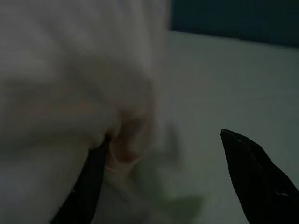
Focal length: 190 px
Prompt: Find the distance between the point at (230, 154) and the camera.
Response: 9.7 cm

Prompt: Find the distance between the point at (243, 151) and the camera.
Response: 8.5 cm

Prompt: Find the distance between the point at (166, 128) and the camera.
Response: 25.5 cm

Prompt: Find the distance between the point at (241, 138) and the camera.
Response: 9.3 cm

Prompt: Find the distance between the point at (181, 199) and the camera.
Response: 21.2 cm

